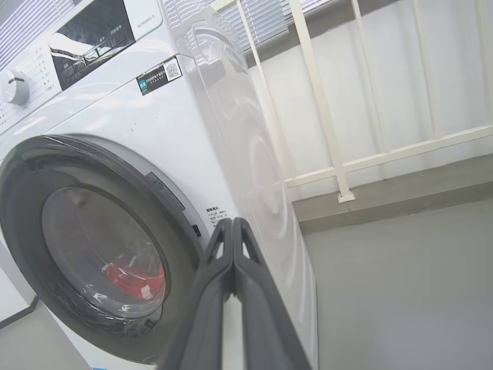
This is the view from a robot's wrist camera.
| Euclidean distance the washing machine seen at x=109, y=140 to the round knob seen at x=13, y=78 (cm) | 16.5 |
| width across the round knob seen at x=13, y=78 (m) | 0.041 |
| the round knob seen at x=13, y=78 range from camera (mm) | 356 |
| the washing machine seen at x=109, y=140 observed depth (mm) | 372 |
